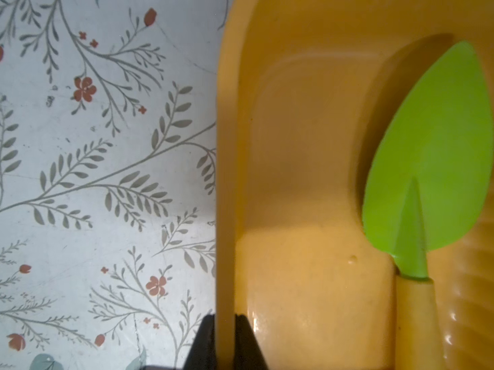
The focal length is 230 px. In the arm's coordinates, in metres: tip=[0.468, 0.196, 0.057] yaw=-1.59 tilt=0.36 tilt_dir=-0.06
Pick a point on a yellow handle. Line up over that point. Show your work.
Yellow handle: pixel (420, 363)
Going straight down, the gripper lands at: (228, 326)
Gap right in the picture ~ 0.112 m
Gap up in the picture ~ -0.042 m
Picture right, in the arm's axes = (cos(yaw), sin(yaw)) = (cos(-1.59), sin(-1.59)) = (-0.019, -1.000)
Picture up, in the arm's axes = (-sin(yaw), cos(yaw)) = (1.000, -0.019)
Move = gap right * picture right + gap up * picture up = 0.112 * (-0.019, -1.000) + (-0.042) * (1.000, -0.019) = (-0.044, -0.111) m
Target = tip + move = (0.468, 0.196) + (-0.044, -0.111) = (0.424, 0.085) m
Length of the move = sqrt((-0.044)**2 + (-0.111)**2) = 0.119 m
Lined up before moving (within 0.02 m)? 0.119 >= 0.02, so no
